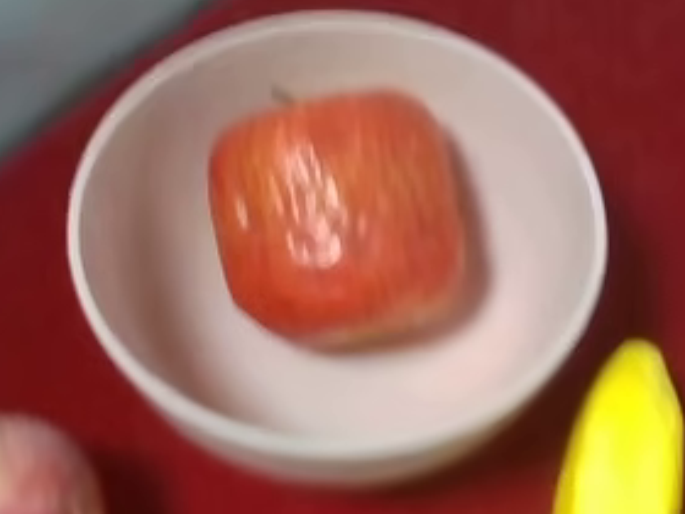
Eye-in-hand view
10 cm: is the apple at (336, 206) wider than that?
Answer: No.
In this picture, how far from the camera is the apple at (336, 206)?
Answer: 40.2 cm.
